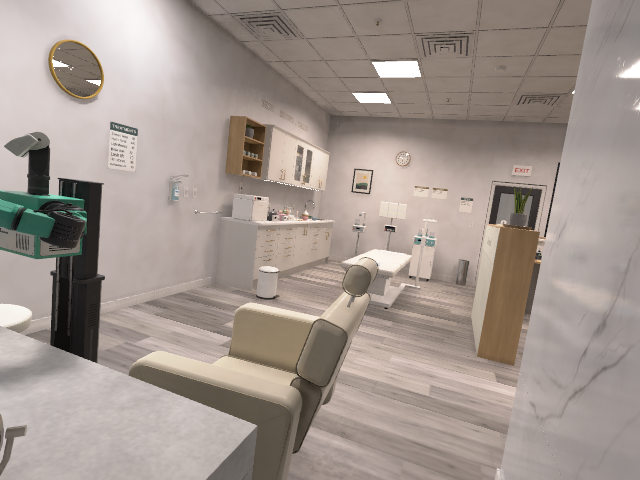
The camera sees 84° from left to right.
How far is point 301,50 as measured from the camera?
181.59 inches

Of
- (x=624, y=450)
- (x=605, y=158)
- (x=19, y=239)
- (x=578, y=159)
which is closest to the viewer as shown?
(x=624, y=450)

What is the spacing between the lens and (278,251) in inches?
206.26

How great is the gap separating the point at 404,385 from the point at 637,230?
7.125 feet

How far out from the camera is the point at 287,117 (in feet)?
19.906

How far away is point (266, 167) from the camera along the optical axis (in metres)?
5.107

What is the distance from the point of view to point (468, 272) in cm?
705.8

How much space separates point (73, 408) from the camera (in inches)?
29.59

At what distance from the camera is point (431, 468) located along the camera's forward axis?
183.6cm

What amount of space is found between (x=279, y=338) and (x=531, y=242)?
2.638 meters

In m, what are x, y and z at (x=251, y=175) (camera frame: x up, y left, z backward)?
(0.885, 0.940, -4.875)

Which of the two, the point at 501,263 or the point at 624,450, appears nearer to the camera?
the point at 624,450

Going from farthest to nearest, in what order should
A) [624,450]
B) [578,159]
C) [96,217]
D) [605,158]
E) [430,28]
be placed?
1. [430,28]
2. [96,217]
3. [578,159]
4. [605,158]
5. [624,450]

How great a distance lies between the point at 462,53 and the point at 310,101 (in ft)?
10.861

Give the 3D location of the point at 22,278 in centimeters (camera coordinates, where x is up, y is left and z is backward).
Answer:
(-28.8, 222.6, -265.7)

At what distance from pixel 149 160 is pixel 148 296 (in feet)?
4.685

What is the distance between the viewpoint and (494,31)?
3571 mm

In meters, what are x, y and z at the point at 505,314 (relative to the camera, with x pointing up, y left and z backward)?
(-0.691, -1.721, -3.294)

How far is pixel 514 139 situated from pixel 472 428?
19.656ft

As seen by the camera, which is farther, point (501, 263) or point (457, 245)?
point (457, 245)

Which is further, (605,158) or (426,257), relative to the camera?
(426,257)

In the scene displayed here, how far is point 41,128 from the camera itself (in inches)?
103.17

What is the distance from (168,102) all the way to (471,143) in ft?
18.255
